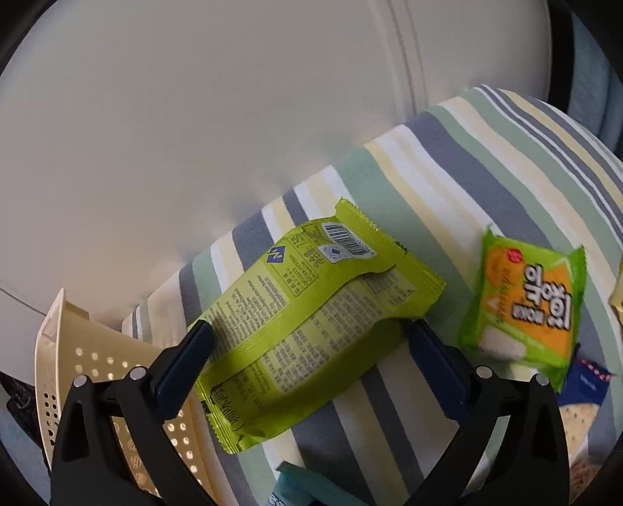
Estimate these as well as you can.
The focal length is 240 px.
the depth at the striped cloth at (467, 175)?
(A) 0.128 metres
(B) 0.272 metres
(A) 0.128 metres
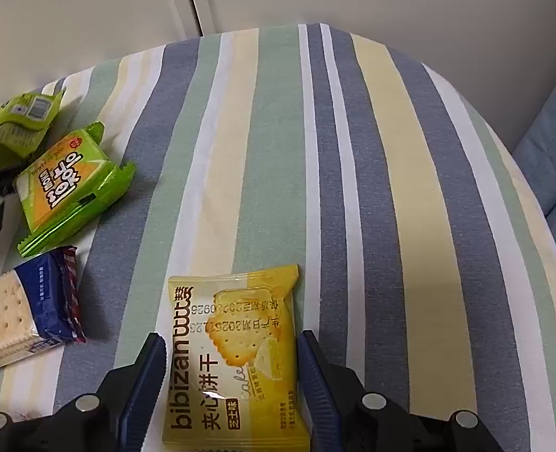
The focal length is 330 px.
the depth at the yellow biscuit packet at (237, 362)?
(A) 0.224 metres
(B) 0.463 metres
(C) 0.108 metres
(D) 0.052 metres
(C) 0.108 metres
